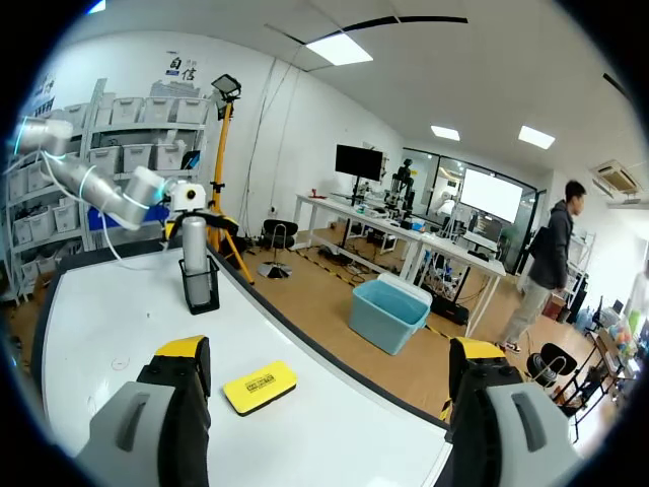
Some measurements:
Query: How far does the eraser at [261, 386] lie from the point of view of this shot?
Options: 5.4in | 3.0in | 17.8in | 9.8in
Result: 9.8in
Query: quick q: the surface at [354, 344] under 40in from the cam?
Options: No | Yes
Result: No
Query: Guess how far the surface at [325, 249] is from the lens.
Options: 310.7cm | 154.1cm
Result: 310.7cm
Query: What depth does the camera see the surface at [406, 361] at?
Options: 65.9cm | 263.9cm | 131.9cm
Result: 131.9cm
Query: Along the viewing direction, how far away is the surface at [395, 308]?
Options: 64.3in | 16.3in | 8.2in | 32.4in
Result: 64.3in
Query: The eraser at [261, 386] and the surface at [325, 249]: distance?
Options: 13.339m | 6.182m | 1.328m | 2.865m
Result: 2.865m
